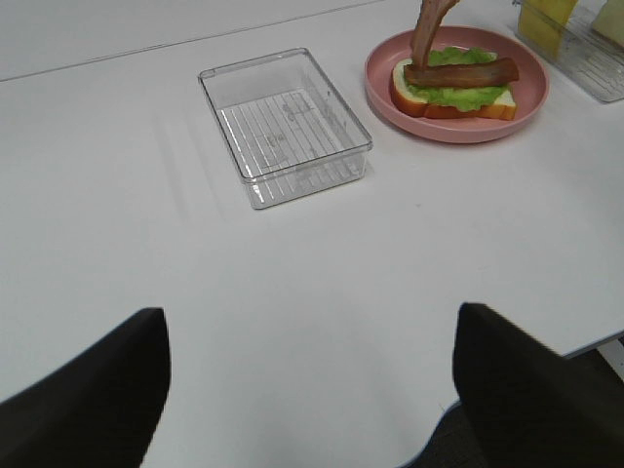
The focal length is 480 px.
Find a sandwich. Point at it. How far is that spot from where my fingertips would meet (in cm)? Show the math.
Where the fingertips would meet: at (309, 339), depth: about 12.1 cm
Sandwich: at (453, 82), depth: about 54.4 cm
Ahead = object depth - fingertip depth = 54.4 - 12.1 = 42.3 cm
Right of the fingertips: about 16.2 cm
Down from the fingertips: about -17.8 cm
Straight-line distance = sqrt(ahead^2 + right^2 + down^2) = sqrt(42.3^2 + 16.2^2 + (-17.8)^2) = 48.7 cm
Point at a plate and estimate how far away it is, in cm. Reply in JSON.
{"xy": [529, 90], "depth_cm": 56.0}
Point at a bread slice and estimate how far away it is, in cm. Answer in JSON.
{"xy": [410, 104], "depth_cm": 54.5}
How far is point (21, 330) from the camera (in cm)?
39.7
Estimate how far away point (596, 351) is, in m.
0.396
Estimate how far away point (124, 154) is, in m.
0.533
